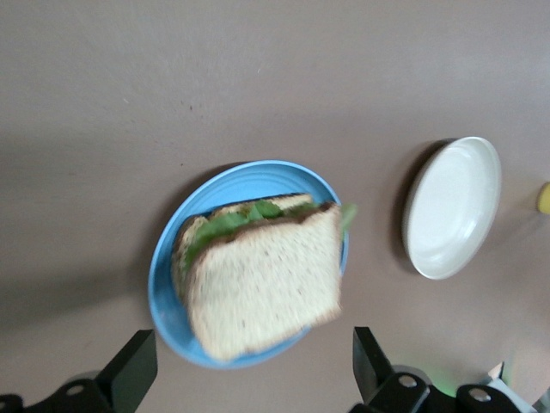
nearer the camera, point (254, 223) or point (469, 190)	point (254, 223)
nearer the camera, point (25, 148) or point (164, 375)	point (25, 148)
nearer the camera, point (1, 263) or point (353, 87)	point (1, 263)
